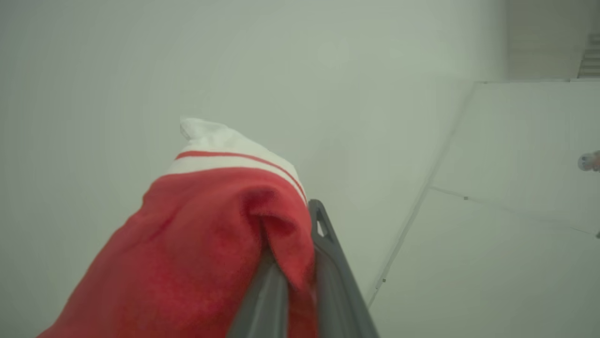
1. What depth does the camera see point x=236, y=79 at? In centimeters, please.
~50.5 cm
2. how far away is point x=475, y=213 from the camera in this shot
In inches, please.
~36.2 in
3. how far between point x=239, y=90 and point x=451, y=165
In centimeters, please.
~98.5 cm
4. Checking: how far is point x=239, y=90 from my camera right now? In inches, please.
~20.3 in
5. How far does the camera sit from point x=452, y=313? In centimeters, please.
~86.6 cm
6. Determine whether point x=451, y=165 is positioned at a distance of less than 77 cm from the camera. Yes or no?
no
